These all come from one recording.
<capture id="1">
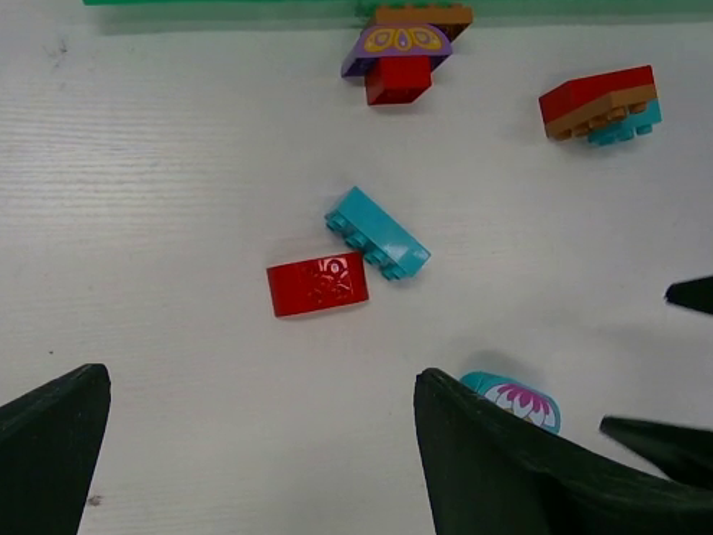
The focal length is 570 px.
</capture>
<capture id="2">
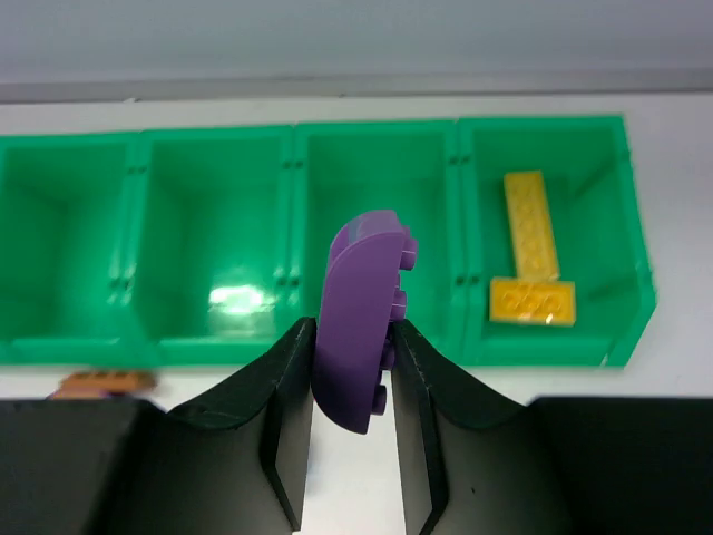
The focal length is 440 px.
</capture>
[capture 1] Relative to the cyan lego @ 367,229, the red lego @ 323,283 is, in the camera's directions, 26mm to the left, 31mm down and 8mm forward.
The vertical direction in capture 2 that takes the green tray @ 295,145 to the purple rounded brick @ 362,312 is down.
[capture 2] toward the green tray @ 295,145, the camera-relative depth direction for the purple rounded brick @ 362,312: farther
